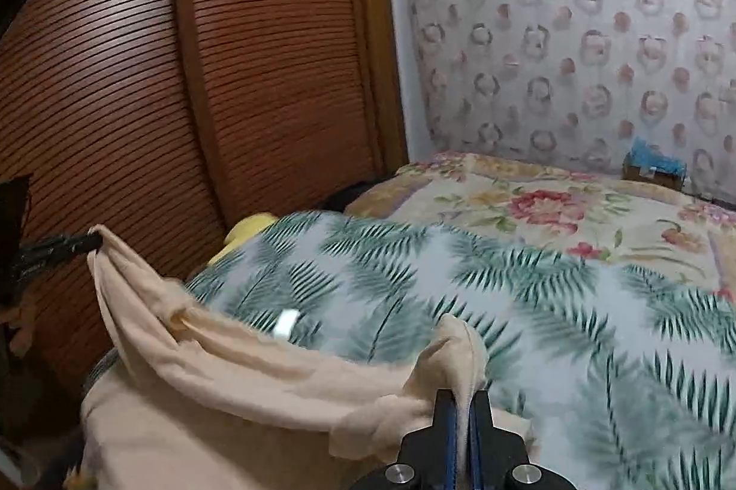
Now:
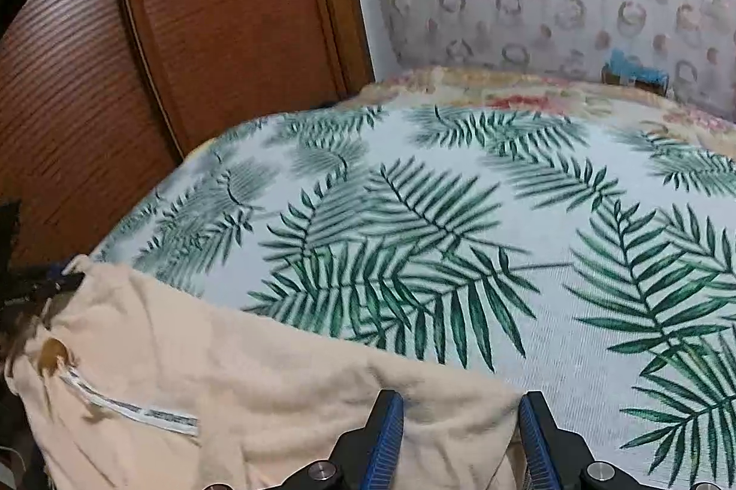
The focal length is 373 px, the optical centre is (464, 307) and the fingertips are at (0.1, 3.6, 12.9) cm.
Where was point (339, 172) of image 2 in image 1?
[393, 303]
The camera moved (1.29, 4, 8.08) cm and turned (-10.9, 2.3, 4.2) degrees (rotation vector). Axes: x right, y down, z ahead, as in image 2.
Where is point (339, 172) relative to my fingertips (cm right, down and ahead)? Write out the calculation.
In image 1: (393, 303)
Lens distortion: too large to triangulate
Estimated depth ≈ 27.8 cm
Right of the camera ≈ -10.2 cm
Down from the camera ≈ -11.0 cm
From the fingertips = (right, down, depth) - fingertips = (-10.2, -11.0, 27.8) - (0.1, 3.6, 12.9) = (-10.3, -14.6, 14.9) cm
Between the fingers? no
